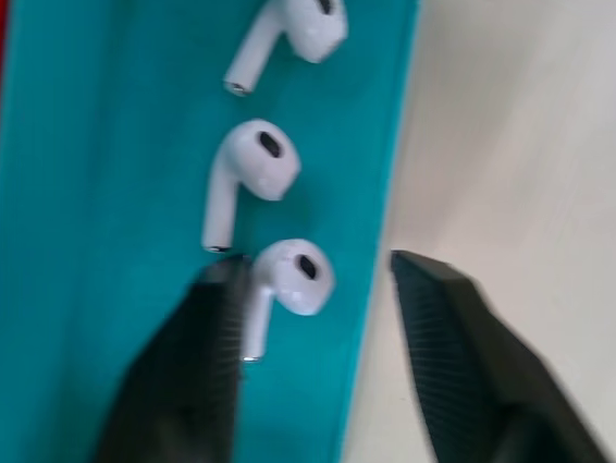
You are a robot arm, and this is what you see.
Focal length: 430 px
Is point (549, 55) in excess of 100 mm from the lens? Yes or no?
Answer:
yes
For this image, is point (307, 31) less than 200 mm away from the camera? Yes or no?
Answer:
yes
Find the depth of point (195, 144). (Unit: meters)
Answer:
~0.12 m
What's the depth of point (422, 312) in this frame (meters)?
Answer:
~0.08 m
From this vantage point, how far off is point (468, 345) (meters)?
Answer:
~0.07 m
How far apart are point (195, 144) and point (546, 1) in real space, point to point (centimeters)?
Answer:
~12 cm
